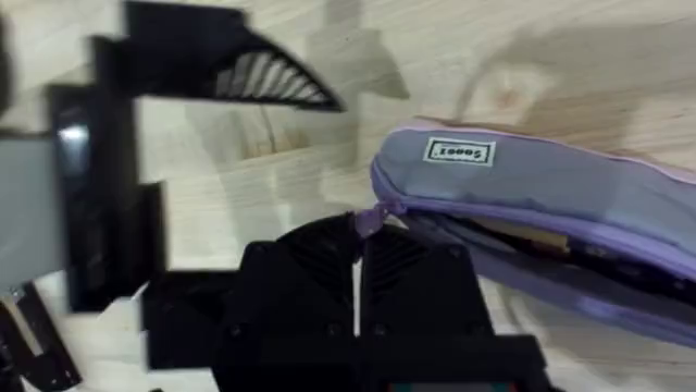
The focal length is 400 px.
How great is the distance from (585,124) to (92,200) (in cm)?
27.7

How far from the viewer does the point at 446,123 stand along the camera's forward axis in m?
0.291

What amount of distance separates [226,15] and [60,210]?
0.352 feet

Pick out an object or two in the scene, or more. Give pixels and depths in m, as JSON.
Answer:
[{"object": "bag", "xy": [566, 185], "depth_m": 0.206}, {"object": "tan pen", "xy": [521, 231], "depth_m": 0.223}]

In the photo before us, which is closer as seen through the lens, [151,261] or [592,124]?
[151,261]

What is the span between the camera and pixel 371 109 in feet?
1.028

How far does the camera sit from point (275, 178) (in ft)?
1.192

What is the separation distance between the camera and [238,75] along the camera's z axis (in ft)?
0.623

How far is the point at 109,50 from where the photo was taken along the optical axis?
158mm

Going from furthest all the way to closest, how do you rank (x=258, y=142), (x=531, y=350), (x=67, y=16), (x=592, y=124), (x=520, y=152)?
(x=67, y=16) → (x=258, y=142) → (x=592, y=124) → (x=520, y=152) → (x=531, y=350)

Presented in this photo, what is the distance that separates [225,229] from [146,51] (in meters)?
0.254

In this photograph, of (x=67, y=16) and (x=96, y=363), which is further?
(x=96, y=363)

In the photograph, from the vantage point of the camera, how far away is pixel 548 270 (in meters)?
0.228

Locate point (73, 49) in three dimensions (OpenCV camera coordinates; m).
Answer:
(-0.317, -0.160, 0.450)

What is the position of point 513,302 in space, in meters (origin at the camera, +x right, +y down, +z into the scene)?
(0.119, 0.083, 0.294)

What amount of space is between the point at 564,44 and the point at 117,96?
0.254 metres

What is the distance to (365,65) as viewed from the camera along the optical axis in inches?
12.17

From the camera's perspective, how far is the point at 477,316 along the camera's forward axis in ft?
0.387
